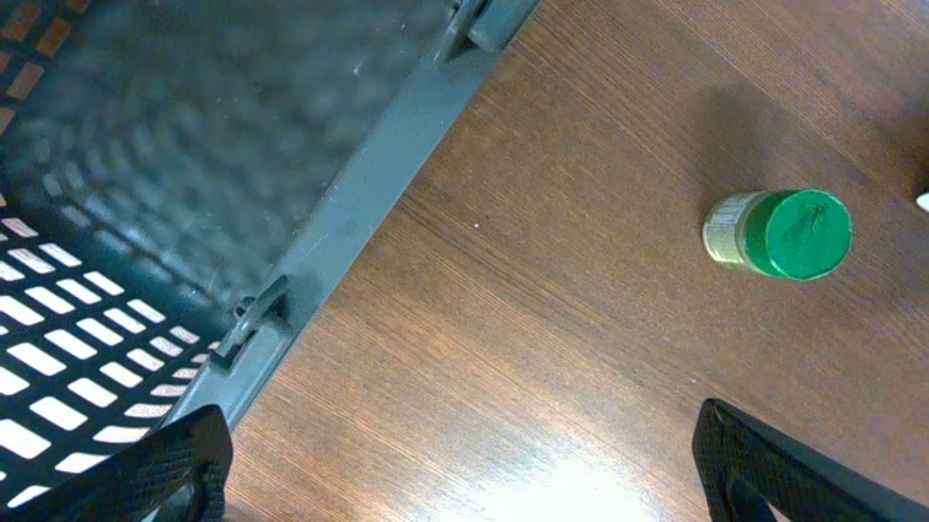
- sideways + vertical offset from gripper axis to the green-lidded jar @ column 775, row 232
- 8.8 in to the right and 2.3 in down
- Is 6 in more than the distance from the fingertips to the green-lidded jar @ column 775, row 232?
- No
